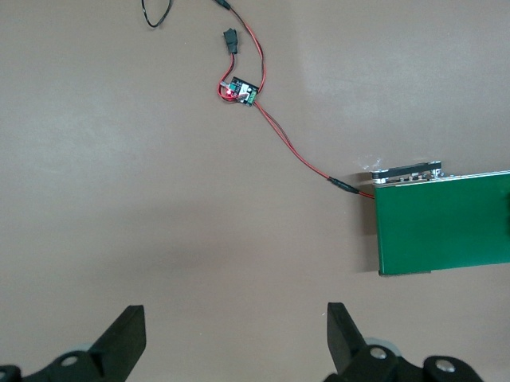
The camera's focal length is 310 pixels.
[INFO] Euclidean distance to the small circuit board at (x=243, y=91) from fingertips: 0.440 m
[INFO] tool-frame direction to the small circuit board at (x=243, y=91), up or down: up
